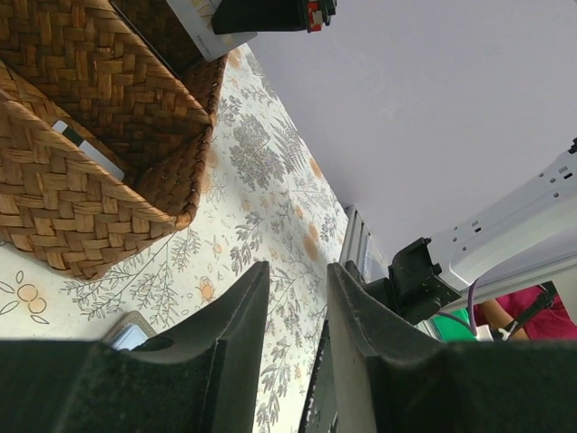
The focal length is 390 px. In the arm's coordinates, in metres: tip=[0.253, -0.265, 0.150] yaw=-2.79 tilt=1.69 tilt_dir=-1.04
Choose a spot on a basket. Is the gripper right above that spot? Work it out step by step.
Basket: at (4, 172)
Going straight down, the gripper lands at: (69, 377)
Gap right in the picture ≈ -0.088 m
Gap up in the picture ≈ 0.035 m
Picture right, in the arm's axes = (cos(yaw), sin(yaw)) = (cos(-2.79), sin(-2.79)) = (-0.939, -0.344)
Picture up, in the arm's axes = (-sin(yaw), cos(yaw)) = (0.344, -0.939)
Move = gap right · picture right + gap up · picture up = -0.088 · (-0.939, -0.344) + 0.035 · (0.344, -0.939) = (0.095, -0.003) m
Target = tip + move = (0.253, -0.265) + (0.095, -0.003) = (0.348, -0.268) m
Distance to move = √(0.095² + (-0.003)²) = 0.095 m
Lined up (within 0.02 m)? 0.095 ≥ 0.02, so no
